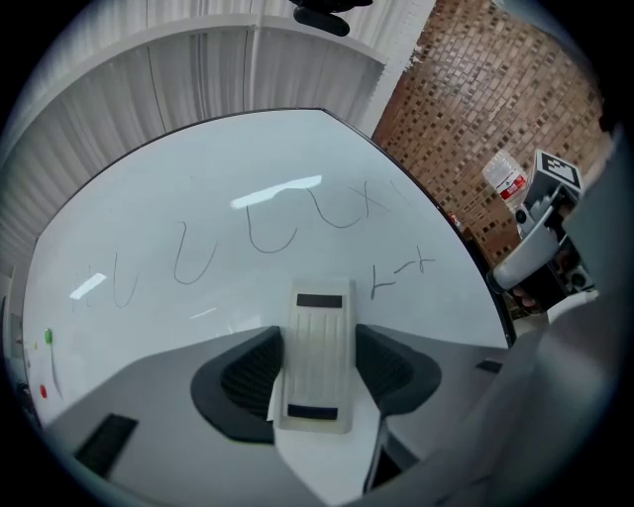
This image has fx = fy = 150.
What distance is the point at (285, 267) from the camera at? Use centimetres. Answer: 15
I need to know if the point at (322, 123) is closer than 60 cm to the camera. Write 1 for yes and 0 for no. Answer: 1
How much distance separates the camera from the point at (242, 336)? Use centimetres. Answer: 7
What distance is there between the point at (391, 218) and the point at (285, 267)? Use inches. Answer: 7
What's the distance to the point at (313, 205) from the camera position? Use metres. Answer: 0.19
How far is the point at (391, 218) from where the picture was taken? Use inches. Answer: 8
